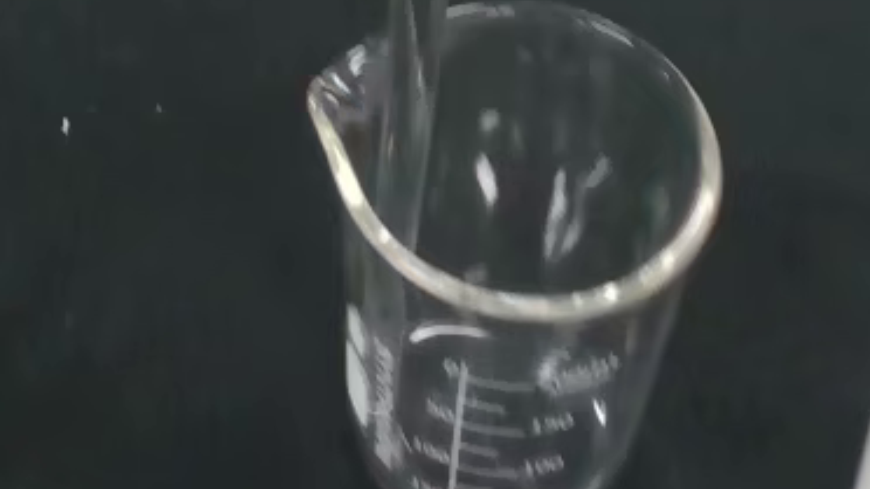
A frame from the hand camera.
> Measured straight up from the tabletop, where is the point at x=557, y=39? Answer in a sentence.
It's 9.1 centimetres up.
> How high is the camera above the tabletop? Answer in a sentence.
The camera is at 28.9 centimetres.
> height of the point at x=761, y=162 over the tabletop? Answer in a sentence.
Its height is 0.0 centimetres.
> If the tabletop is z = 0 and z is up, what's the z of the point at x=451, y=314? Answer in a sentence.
Its height is 8.9 centimetres.
